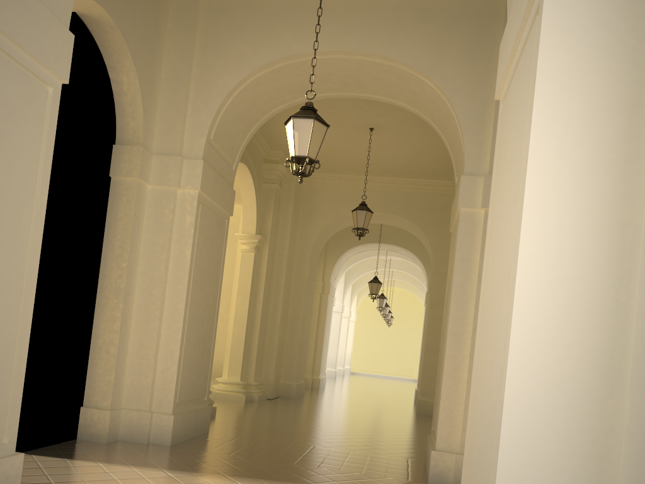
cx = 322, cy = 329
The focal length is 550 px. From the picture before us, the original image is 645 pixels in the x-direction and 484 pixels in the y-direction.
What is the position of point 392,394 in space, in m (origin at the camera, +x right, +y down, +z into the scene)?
(2.78, 2.59, 22.07)

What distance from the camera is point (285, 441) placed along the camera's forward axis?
29.3 feet

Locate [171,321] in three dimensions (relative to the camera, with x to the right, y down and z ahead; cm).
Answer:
(-211, -13, 771)

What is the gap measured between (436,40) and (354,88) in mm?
1597

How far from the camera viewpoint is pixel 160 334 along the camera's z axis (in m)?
7.70

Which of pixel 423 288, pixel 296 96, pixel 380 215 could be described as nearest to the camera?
pixel 296 96

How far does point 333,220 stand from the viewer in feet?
52.9

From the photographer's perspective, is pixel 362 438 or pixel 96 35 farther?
pixel 362 438

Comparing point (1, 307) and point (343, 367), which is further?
point (343, 367)

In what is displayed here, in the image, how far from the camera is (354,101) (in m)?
11.2

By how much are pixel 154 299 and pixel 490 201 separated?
16.8 feet

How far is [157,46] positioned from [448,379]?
6.00m

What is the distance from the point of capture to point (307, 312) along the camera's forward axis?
16.8 metres

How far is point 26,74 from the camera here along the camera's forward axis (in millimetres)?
4262

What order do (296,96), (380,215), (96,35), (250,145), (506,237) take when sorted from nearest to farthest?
1. (506,237)
2. (96,35)
3. (296,96)
4. (250,145)
5. (380,215)

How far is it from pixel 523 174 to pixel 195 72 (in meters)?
6.44

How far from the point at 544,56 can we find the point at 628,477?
6.71 ft

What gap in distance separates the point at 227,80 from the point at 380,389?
18.6m

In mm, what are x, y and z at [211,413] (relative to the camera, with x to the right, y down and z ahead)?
(-2168, 1641, 10820)

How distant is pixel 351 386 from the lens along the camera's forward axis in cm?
2481

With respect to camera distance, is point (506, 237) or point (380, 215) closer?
point (506, 237)

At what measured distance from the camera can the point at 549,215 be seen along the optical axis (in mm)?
2680

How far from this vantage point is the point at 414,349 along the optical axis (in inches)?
1648
